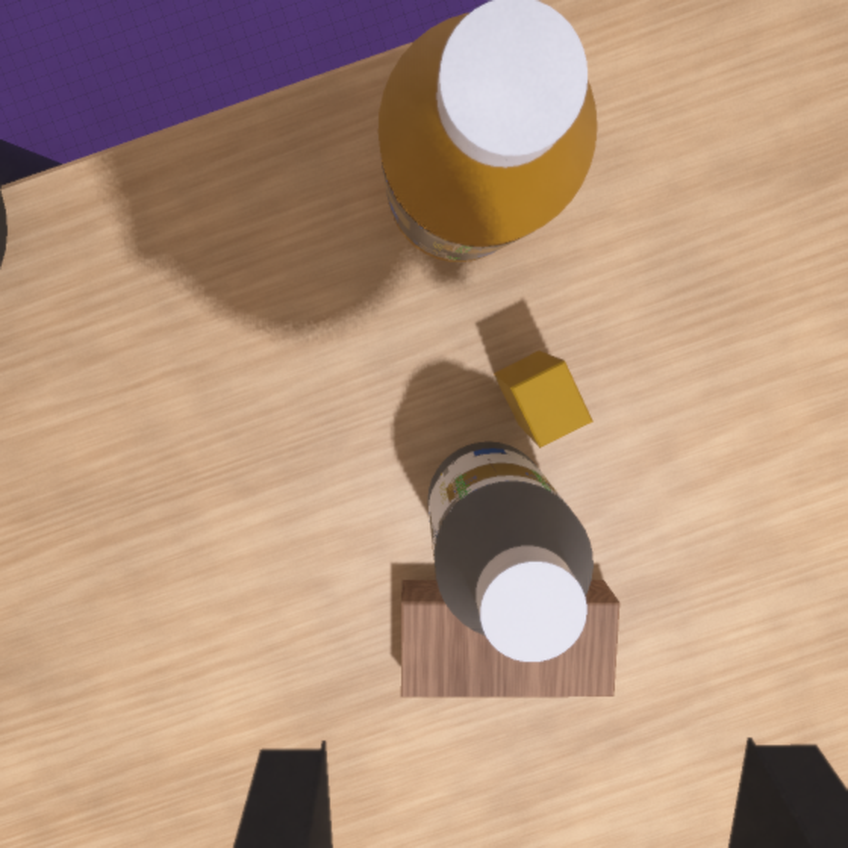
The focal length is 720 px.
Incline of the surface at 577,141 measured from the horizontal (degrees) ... 62
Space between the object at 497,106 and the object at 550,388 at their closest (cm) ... 4.5
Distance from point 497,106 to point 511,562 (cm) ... 11.8
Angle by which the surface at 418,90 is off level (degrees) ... 62
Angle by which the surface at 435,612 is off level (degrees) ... 1
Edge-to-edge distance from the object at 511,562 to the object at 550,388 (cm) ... 1.0
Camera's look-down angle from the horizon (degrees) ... 80
